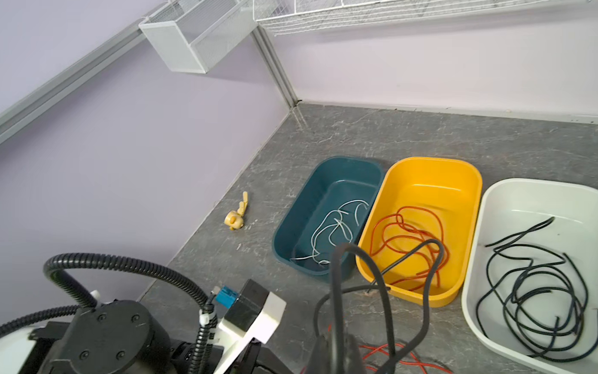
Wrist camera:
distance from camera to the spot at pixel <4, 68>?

About 22 in

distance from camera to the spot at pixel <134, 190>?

About 29 in

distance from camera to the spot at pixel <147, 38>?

About 26 in

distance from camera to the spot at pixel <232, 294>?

About 11 in

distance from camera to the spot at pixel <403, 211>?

About 21 in

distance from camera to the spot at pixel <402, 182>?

About 22 in

